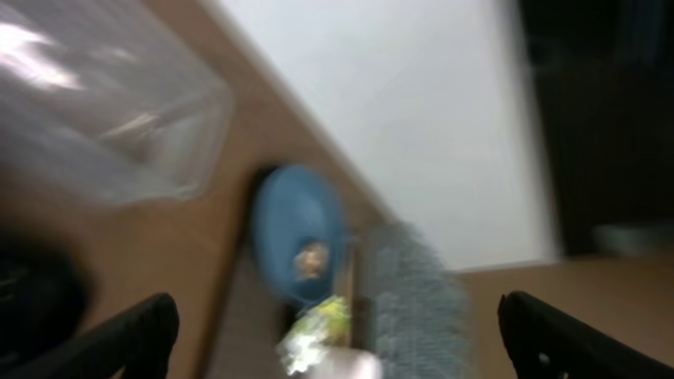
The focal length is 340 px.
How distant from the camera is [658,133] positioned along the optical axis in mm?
616

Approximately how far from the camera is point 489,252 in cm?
101.3

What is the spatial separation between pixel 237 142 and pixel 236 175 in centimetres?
4.6

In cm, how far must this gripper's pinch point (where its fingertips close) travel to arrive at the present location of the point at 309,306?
39.5

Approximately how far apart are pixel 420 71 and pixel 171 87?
38.4 cm

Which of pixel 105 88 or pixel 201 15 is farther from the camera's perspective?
pixel 201 15

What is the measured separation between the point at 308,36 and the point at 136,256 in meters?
0.399

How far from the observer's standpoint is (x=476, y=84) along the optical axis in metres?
0.573

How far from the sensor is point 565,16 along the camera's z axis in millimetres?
474

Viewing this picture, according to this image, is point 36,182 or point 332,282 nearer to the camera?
point 36,182

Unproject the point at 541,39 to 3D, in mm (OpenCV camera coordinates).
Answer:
(300, -224, 503)

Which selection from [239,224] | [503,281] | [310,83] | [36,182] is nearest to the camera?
[36,182]

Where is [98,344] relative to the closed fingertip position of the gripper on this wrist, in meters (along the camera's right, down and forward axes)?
(-0.046, -0.004, -0.030)

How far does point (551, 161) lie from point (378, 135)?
1.181ft

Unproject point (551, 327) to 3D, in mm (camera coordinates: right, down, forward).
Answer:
(46, 30, 74)

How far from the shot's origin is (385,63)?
560 mm

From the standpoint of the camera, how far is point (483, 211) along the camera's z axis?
85.7cm

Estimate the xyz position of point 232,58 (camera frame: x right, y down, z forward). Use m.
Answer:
(-0.150, -0.184, 0.474)

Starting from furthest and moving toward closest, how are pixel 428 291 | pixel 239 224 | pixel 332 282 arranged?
1. pixel 428 291
2. pixel 332 282
3. pixel 239 224

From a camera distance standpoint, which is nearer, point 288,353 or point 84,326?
point 84,326

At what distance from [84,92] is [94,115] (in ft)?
0.071

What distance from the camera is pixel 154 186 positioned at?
298 millimetres

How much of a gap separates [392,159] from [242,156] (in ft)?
1.230

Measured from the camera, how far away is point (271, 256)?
1.439ft

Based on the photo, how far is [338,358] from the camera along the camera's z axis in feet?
1.624

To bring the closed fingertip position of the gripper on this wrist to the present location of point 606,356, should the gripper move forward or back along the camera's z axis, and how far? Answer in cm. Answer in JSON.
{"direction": "back", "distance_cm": 3.4}

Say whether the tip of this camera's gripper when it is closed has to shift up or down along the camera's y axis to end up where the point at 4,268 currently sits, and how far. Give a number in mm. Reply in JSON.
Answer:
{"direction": "down", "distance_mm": 22}
